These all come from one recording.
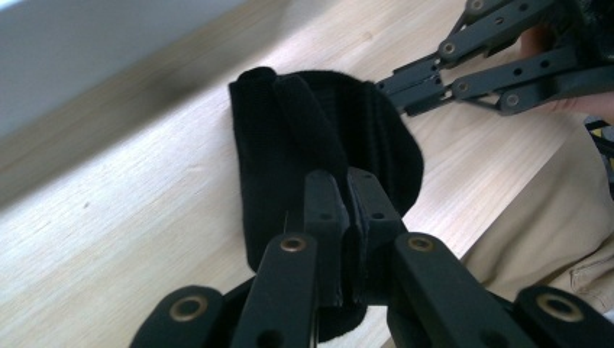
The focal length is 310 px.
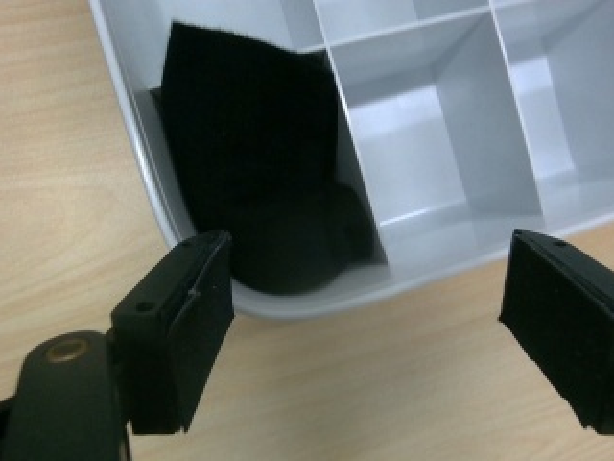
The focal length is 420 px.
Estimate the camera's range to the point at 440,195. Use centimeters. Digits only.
19.7

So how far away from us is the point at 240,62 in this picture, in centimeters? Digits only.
13.2

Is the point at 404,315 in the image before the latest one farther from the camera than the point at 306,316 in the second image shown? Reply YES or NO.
NO

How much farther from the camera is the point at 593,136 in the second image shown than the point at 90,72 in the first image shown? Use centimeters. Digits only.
5.7

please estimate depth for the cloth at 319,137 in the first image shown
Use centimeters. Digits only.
10.7

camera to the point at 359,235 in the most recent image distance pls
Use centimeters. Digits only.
14.6

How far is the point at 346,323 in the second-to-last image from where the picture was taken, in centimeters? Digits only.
9.0

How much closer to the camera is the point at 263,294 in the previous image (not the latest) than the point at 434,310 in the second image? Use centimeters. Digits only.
14.4

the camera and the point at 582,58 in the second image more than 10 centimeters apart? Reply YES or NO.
YES

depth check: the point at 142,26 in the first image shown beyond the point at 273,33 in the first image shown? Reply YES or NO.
NO

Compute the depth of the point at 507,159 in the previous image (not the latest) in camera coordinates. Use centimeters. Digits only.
22.4

